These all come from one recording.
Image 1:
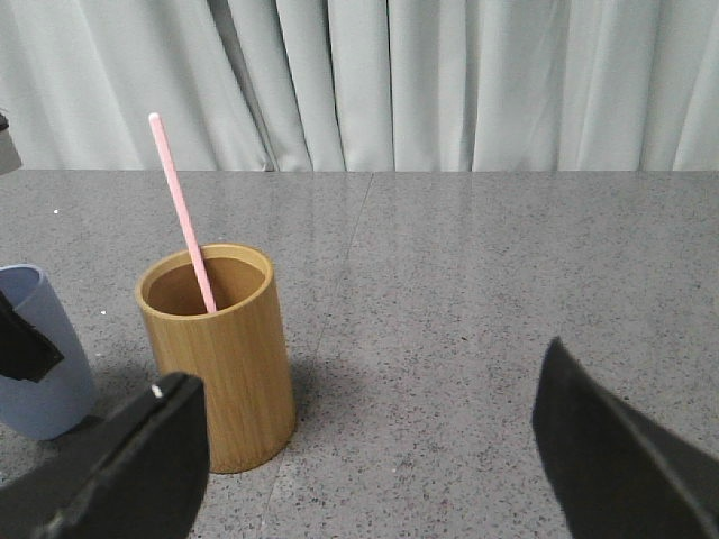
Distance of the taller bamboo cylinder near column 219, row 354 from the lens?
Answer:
About 0.316 m
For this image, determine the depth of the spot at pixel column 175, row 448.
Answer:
About 0.099 m
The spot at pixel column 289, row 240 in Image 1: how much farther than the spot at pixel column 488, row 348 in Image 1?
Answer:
About 0.177 m
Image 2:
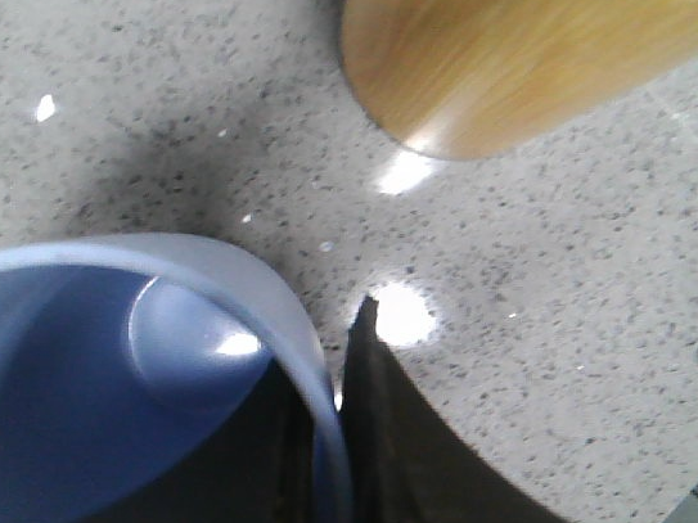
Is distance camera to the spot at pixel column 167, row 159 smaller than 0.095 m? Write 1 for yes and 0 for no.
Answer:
0
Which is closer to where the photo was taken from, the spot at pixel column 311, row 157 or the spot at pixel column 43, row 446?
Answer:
The spot at pixel column 43, row 446
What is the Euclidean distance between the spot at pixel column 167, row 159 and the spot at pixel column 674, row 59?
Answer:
About 0.148 m
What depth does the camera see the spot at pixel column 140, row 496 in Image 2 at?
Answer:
About 0.068 m
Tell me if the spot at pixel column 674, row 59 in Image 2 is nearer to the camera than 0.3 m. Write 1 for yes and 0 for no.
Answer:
1
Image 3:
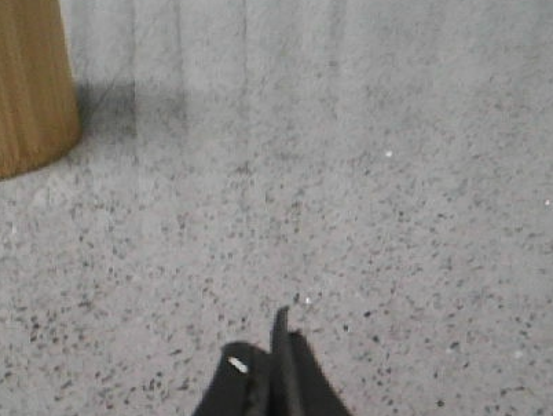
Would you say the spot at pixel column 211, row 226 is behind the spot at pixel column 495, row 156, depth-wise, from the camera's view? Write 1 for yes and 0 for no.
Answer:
0
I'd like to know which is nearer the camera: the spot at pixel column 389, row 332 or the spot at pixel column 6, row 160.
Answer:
The spot at pixel column 389, row 332
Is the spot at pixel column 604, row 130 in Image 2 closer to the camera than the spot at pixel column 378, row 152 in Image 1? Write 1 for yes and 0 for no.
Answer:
1
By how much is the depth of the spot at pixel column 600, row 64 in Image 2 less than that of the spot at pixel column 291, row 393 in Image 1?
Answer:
0.276 m
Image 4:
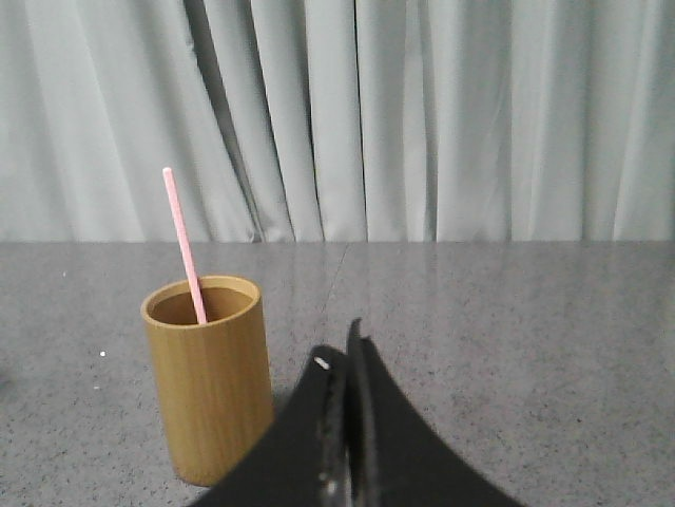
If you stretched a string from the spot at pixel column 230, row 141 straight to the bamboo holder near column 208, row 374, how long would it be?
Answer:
About 0.534 m
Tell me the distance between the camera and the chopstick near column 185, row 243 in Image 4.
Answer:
About 0.393 m
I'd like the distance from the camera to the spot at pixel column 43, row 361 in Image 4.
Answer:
About 0.547 m
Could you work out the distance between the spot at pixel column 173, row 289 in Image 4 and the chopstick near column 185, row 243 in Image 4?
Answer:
About 0.036 m
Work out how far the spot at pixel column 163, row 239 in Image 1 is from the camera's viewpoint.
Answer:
About 0.656 m
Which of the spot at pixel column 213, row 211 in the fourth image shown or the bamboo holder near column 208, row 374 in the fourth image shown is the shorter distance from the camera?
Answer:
The bamboo holder near column 208, row 374 in the fourth image shown
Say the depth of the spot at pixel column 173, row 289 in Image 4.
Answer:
About 0.392 m
